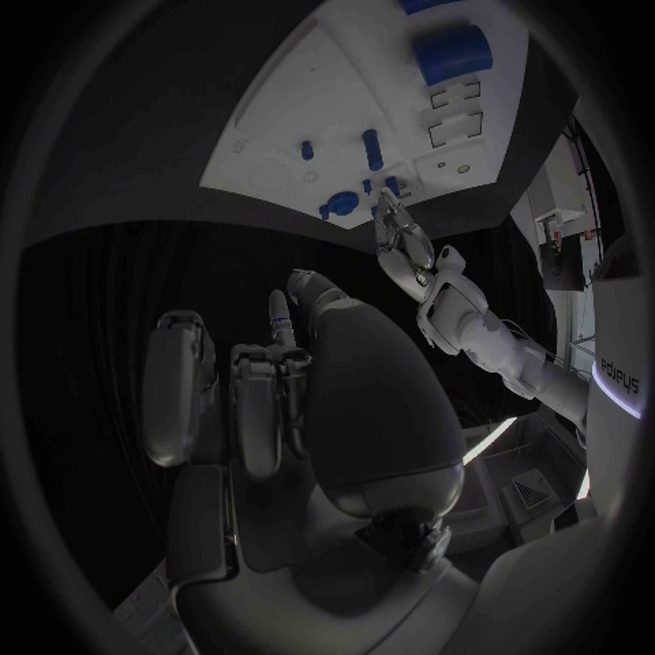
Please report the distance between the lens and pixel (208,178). The depth is 18.9 cm.
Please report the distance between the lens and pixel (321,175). The depth is 24.7 cm.
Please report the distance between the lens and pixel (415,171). The depth is 24.5 cm.
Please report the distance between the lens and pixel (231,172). The depth is 19.6 cm.
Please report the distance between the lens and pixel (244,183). The depth is 22.7 cm.
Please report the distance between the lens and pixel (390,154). The depth is 21.1 cm.
